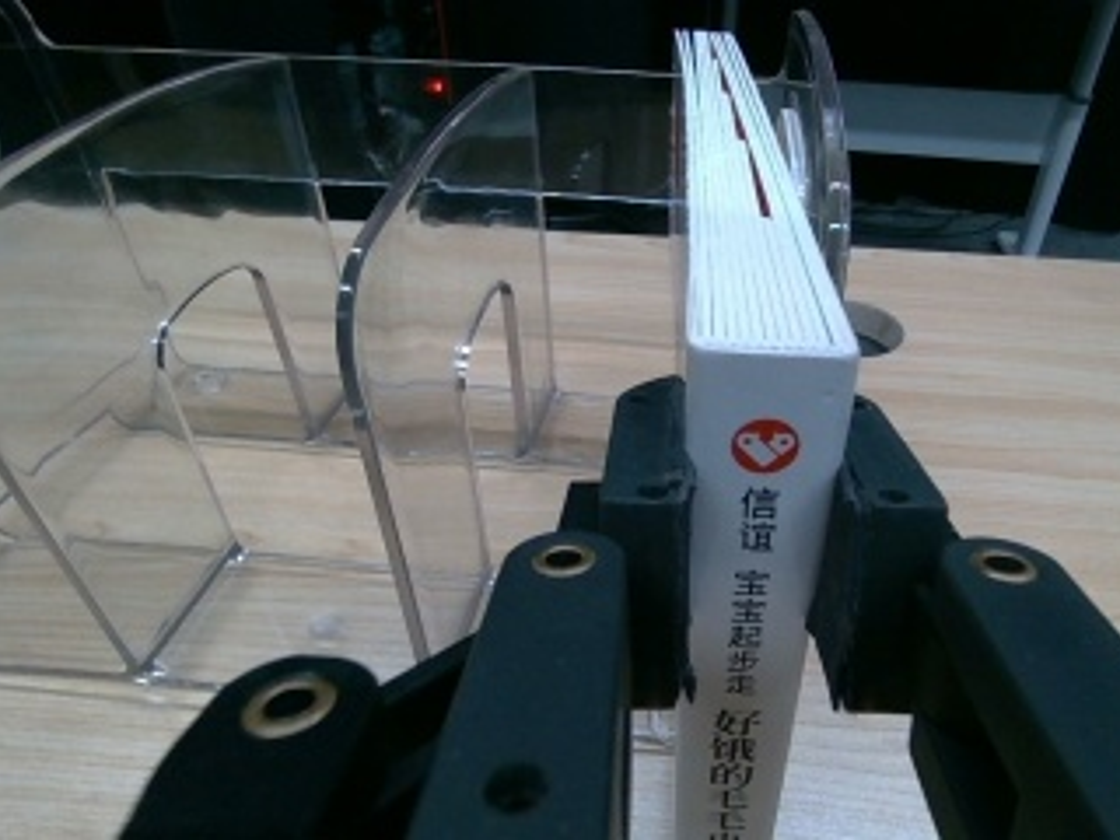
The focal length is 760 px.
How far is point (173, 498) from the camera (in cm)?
20.3
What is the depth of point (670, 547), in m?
0.078
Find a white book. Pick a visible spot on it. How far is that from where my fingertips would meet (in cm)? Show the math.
Where the fingertips would meet: pixel (737, 478), depth ≈ 11.2 cm
White book: pixel (768, 337), depth ≈ 7.8 cm
Forward = object depth - fingertip depth = 7.8 - 11.2 = -3.4 cm
Right of the fingertips ≈ 0.0 cm
Down from the fingertips ≈ -1.7 cm
Distance = √(forward² + right² + down²) = √((-3.4)² + 0.0² + (-1.7)²) = 3.8 cm
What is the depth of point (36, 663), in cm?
20.5
